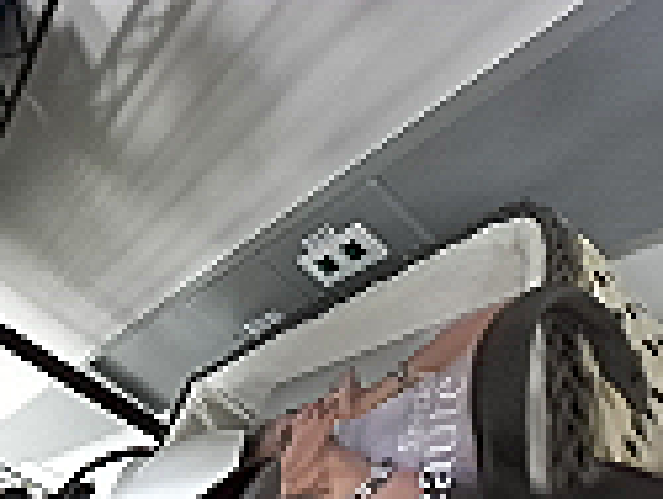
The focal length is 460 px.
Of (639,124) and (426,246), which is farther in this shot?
(426,246)

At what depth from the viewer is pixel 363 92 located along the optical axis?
29.3cm

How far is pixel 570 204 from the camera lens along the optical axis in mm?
246

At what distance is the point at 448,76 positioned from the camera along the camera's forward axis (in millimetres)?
268

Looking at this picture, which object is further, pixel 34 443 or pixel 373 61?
pixel 34 443

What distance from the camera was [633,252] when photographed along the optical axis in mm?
307

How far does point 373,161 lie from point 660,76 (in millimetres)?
154

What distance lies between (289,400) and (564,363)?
25.4 cm

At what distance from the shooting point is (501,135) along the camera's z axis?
0.763ft

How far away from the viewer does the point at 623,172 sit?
22.5 cm

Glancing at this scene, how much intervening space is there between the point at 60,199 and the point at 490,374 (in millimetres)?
485

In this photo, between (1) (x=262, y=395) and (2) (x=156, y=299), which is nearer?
(1) (x=262, y=395)

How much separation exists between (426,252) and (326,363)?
14.4 cm

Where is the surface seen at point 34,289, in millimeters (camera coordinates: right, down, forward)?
(-388, 52, 622)

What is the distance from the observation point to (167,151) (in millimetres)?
388

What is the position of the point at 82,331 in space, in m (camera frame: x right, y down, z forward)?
(-0.346, 0.115, 0.658)

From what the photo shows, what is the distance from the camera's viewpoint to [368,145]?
318 mm

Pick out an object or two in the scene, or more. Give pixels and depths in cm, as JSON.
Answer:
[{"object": "basket", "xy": [639, 384], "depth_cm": 17.8}, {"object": "printed packet", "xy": [411, 427], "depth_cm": 23.7}]
